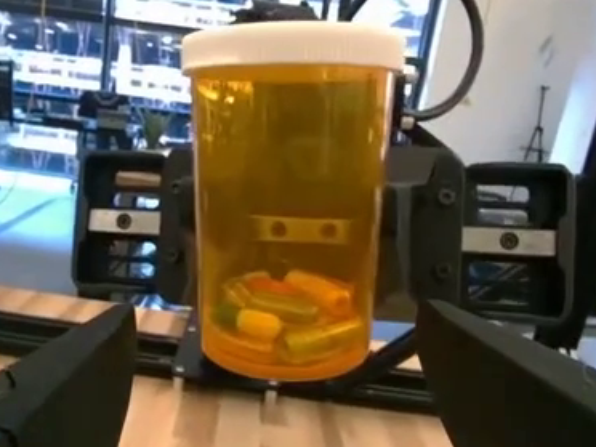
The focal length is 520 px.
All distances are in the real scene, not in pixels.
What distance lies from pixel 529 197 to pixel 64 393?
0.187m

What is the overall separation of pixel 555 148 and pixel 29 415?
509.8cm

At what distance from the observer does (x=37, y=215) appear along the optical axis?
3727mm

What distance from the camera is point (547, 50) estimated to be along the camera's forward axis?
14.941 ft

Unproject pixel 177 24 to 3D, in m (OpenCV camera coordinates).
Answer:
(-0.958, -1.560, 4.007)

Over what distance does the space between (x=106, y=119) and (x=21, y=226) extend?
3.378ft

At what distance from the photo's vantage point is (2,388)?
6.3cm

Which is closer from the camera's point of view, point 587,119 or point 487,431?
point 487,431

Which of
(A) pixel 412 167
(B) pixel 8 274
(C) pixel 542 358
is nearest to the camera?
(C) pixel 542 358

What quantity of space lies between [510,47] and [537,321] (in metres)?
4.853

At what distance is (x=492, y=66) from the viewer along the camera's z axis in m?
4.555

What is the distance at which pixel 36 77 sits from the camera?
3.916m

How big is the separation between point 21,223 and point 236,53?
3.940 m

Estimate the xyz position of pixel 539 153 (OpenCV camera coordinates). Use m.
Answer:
(2.007, -0.592, 4.690)

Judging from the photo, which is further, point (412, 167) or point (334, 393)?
point (334, 393)

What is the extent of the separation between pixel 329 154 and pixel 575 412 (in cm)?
5.6

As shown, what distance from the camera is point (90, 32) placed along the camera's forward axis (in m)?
3.920

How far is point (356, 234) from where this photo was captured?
105 millimetres

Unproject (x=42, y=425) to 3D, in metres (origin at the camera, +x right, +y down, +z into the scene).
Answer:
(-0.032, 0.026, 0.061)

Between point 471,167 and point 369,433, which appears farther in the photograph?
point 369,433

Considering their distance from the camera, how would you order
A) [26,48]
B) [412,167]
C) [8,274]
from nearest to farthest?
[412,167]
[8,274]
[26,48]

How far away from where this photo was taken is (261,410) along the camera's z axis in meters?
0.575

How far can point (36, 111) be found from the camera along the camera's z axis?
392.3 cm
